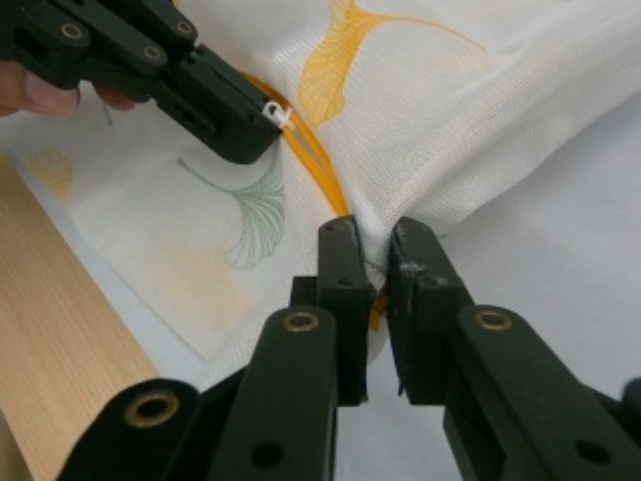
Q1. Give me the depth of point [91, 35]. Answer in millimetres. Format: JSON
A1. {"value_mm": 135}

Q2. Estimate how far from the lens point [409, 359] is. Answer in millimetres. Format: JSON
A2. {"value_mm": 78}

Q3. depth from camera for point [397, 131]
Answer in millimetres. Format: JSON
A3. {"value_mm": 115}

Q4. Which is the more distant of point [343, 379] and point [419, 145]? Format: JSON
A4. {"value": "point [419, 145]"}

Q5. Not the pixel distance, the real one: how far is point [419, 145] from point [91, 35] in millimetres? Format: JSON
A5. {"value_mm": 105}

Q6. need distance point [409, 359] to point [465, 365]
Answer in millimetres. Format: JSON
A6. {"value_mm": 14}

